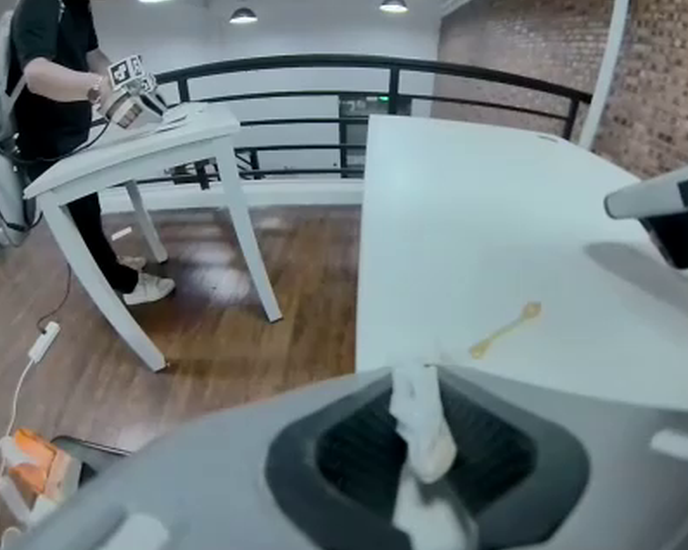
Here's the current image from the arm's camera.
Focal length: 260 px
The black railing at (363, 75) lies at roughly 4.41 m from the camera.
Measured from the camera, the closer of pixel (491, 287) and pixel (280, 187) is pixel (491, 287).
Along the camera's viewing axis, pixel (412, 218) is 0.22 m out.
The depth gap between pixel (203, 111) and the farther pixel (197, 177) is 0.93 m.
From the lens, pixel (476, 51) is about 2.67 m away.
